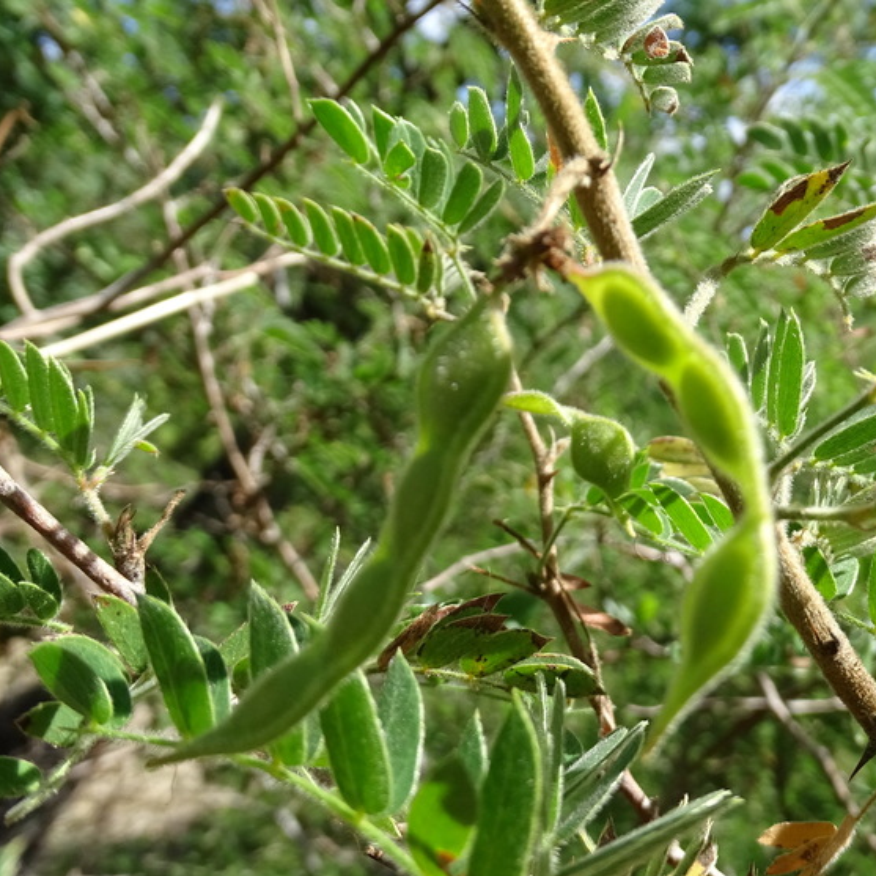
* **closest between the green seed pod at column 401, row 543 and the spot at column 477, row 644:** The green seed pod at column 401, row 543.
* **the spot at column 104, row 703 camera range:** 5 in.
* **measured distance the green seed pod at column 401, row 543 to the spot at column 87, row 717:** 2 in.
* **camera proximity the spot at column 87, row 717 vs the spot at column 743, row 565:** The spot at column 743, row 565.
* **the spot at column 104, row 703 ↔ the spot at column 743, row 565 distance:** 3 in.
